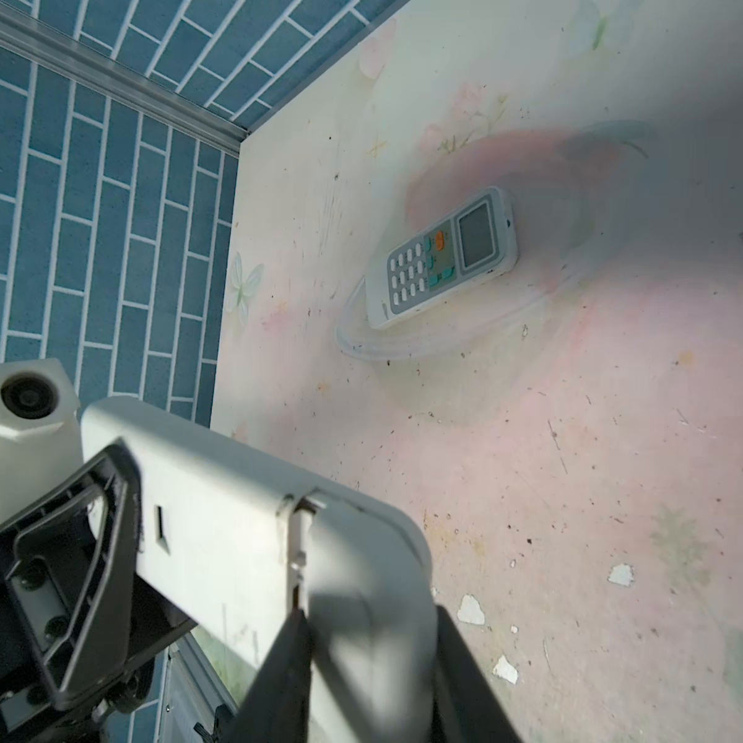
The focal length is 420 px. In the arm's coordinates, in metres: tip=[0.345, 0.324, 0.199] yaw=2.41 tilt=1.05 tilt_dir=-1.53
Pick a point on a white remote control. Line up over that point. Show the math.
White remote control: at (465, 249)
Spot straight below the gripper: (641, 547)
Offset right in the image: about -0.076 m
Offset up in the image: about 0.176 m
Image right, in the arm's axes = (cos(yaw), sin(yaw)) = (cos(2.41), sin(2.41)) = (-0.744, 0.668)
Image up, in the arm's axes = (-sin(yaw), cos(yaw)) = (-0.668, -0.744)
Move = offset right * image right + offset up * image up = -0.076 * (-0.744, 0.668) + 0.176 * (-0.668, -0.744) = (-0.061, -0.182) m
Target = tip + move = (0.345, 0.324) + (-0.061, -0.182) = (0.284, 0.142) m
Distance to move = sqrt((-0.061)^2 + (-0.182)^2) = 0.192 m
Lined up to begin with (within 0.02 m)? 0.192 >= 0.02, so no
